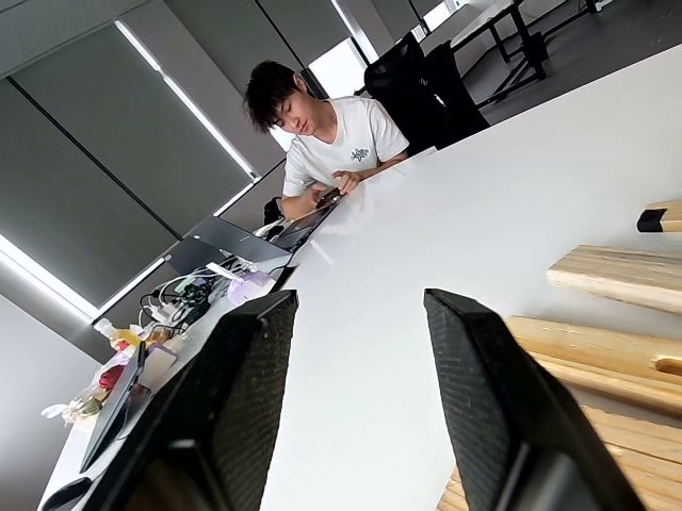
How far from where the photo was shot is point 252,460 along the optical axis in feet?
0.217

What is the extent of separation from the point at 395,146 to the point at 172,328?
97.5 centimetres

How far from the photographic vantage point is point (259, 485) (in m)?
0.071

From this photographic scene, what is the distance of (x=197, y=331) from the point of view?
2.981 feet

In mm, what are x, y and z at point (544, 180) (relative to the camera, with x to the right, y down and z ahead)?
(225, -113, 380)

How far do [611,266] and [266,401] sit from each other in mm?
242

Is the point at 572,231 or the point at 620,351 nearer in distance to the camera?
the point at 620,351

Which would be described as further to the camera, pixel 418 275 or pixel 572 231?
pixel 418 275

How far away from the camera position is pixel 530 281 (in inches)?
11.01

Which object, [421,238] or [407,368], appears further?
[421,238]

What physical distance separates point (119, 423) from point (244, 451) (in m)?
0.834

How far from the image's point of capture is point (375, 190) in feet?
2.757

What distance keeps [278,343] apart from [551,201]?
14.15 inches

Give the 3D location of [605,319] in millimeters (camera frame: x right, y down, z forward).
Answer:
(167, 29, 213)

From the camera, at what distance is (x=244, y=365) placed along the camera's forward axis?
0.063 metres

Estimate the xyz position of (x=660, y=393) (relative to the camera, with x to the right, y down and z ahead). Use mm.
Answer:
(142, 54, 147)

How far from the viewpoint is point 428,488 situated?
20.4 centimetres

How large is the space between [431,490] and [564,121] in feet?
1.635

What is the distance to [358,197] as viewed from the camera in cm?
90.5

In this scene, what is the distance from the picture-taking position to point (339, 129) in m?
1.042

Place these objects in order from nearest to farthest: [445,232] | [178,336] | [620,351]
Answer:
[620,351] → [445,232] → [178,336]

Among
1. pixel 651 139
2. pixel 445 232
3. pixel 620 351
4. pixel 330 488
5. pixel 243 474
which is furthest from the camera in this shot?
pixel 445 232

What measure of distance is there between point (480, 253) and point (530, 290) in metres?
0.088
